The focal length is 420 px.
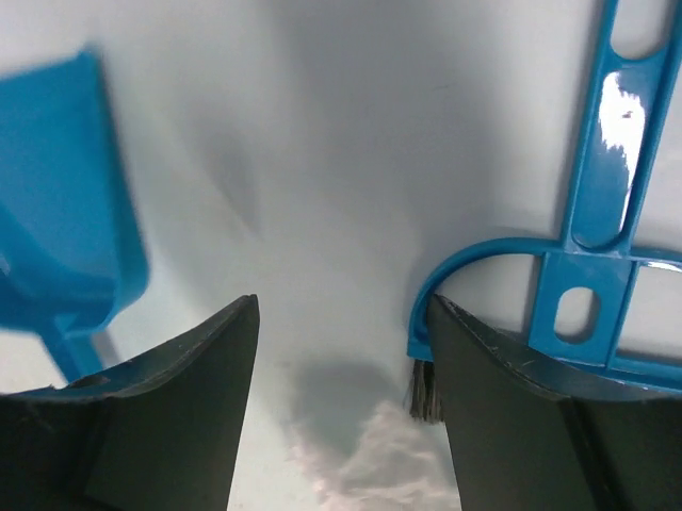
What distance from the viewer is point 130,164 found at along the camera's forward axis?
0.175 metres

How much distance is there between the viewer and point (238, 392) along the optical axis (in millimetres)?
123

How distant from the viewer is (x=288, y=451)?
211 millimetres

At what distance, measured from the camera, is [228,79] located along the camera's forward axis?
0.147 metres

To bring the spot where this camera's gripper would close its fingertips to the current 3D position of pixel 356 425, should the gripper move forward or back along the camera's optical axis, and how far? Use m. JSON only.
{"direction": "forward", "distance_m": 0.040}

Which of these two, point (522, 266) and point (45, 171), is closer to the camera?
point (522, 266)

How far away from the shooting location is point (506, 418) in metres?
0.077

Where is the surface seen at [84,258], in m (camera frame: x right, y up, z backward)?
(-0.128, 0.000, -0.202)

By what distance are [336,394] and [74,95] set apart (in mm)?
166

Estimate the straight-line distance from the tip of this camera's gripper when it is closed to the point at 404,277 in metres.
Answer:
0.025

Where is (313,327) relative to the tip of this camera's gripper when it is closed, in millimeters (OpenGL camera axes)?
(-12, -12, -27)

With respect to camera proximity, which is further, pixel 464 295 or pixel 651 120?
pixel 464 295

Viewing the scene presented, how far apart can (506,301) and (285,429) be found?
0.413 ft

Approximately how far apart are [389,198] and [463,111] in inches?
1.44

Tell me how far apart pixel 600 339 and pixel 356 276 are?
8.7 centimetres

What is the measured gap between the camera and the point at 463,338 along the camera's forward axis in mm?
106

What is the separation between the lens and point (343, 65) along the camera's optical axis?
0.437 feet

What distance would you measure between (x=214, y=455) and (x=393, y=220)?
0.299 ft

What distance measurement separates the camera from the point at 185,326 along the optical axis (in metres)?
0.200

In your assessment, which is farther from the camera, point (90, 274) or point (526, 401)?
point (90, 274)

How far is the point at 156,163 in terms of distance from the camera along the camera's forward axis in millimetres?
171

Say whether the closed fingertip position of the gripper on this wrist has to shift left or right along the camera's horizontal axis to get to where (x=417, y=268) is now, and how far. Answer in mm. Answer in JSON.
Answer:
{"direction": "right", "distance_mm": 27}

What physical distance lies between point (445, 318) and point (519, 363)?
0.037m

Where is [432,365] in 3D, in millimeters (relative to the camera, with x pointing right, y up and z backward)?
(34, -43, -165)

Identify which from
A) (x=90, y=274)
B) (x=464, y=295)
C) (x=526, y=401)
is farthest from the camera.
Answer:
(x=90, y=274)

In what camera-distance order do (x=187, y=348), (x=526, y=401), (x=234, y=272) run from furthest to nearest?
(x=234, y=272), (x=187, y=348), (x=526, y=401)

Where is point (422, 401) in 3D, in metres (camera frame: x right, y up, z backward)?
(0.032, -0.059, -0.171)
